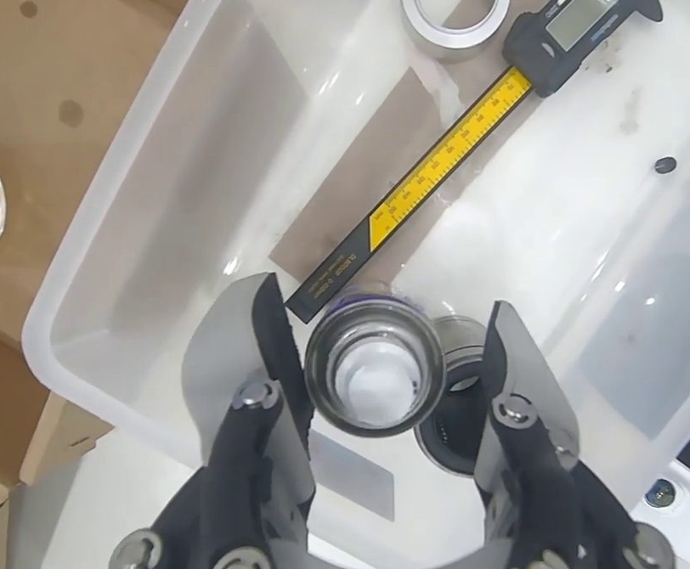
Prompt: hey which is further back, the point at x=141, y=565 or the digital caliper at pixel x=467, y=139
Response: The digital caliper at pixel x=467, y=139.

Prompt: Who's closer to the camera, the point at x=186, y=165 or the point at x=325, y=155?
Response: The point at x=186, y=165.

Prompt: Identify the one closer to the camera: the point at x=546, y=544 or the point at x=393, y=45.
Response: The point at x=546, y=544.

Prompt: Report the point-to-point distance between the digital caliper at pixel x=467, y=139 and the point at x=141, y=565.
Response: Approx. 7.7 inches.

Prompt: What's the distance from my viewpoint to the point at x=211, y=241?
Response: Approx. 8.0 inches.

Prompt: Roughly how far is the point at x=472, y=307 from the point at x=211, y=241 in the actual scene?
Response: Approx. 5.3 inches.

